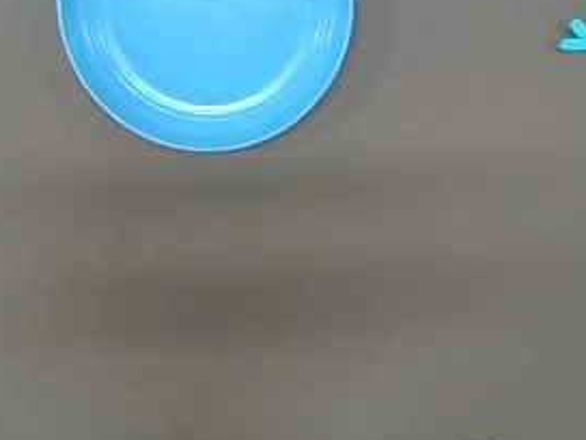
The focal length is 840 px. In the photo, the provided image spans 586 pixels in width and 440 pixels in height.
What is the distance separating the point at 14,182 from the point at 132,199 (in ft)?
0.285

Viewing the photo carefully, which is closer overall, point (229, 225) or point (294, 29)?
point (294, 29)

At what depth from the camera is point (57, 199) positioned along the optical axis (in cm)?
60.5

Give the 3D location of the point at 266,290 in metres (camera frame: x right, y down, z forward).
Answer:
(-0.021, 0.051, 0.630)

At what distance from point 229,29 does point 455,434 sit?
359 mm

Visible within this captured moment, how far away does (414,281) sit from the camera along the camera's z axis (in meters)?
0.632

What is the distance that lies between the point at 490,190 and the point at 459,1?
13.9 centimetres

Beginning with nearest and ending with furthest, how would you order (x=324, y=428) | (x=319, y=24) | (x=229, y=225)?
(x=319, y=24) → (x=229, y=225) → (x=324, y=428)

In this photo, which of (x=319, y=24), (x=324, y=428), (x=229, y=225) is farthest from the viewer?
(x=324, y=428)

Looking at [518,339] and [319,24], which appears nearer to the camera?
[319,24]

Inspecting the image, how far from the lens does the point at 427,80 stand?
58.7 centimetres

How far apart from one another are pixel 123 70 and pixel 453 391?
34.8cm

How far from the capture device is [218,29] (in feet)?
1.854

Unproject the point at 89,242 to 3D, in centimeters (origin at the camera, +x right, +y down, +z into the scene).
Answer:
(-15.1, 1.6, 61.6)

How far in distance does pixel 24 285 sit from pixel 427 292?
30.1 cm

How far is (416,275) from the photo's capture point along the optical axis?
0.630 meters

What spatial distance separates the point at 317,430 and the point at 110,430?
0.161 metres

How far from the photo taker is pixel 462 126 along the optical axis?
1.960 ft

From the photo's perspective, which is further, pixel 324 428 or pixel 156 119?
pixel 324 428

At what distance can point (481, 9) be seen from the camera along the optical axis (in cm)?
57.3

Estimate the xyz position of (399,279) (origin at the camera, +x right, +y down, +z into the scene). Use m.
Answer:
(0.079, 0.043, 0.631)

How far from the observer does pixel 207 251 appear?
620 mm

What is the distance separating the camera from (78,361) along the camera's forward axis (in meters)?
0.644
